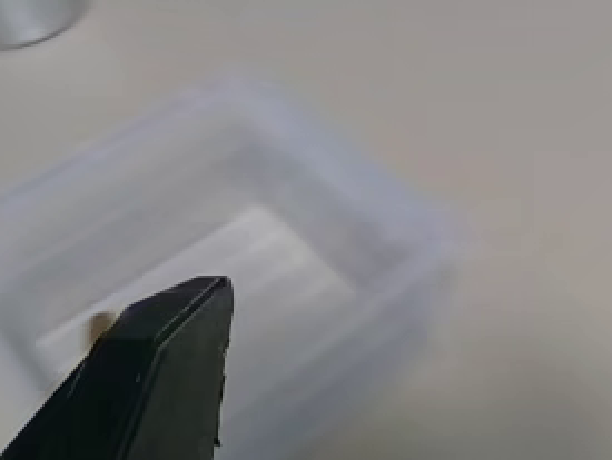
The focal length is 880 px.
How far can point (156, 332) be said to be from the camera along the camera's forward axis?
0.351ft

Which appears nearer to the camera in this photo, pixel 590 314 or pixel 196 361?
pixel 196 361

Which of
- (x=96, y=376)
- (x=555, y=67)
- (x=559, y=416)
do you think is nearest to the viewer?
(x=96, y=376)

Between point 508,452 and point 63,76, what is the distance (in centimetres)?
26.4

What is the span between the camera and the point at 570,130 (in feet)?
1.055

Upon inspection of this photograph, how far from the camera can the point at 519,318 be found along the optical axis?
261 millimetres

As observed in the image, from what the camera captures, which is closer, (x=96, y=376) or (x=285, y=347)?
(x=96, y=376)

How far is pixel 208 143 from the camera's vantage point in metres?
0.310

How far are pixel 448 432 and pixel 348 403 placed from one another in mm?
30

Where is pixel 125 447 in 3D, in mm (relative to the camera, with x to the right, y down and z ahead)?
(-18, 22, 89)

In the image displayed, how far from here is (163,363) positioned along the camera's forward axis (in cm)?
10.2

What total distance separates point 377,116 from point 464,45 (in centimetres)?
6.1

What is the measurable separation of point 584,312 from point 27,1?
28.4cm

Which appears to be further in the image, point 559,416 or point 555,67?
point 555,67

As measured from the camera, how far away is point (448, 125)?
333 millimetres

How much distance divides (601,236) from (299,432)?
0.119m

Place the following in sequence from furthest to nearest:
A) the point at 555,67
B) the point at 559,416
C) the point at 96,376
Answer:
the point at 555,67 > the point at 559,416 > the point at 96,376

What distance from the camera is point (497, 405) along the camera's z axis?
241 mm

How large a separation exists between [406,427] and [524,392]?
3.5 cm

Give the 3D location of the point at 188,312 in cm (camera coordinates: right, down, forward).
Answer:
(-1.5, 1.1, 11.4)

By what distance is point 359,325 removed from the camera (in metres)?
0.254

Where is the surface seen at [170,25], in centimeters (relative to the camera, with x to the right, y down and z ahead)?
(-6.2, -9.4, 41.8)

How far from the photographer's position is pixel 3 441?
0.262 metres
